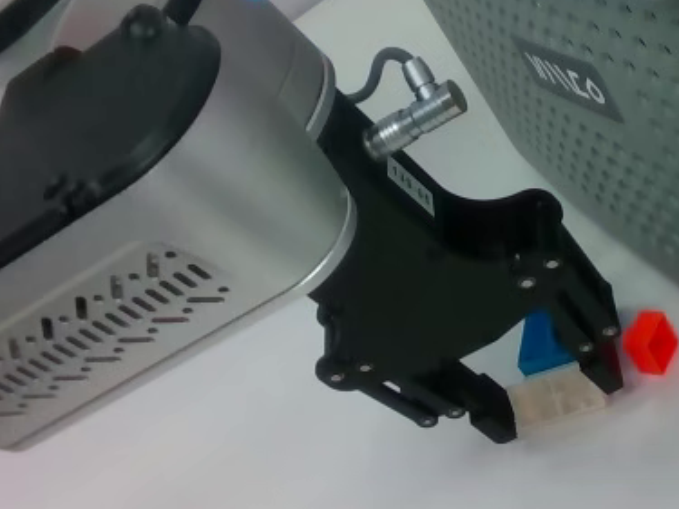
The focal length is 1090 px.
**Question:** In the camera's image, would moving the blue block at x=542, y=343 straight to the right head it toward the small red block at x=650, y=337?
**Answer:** Yes

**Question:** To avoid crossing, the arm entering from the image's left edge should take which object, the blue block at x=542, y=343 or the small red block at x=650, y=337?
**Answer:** The blue block

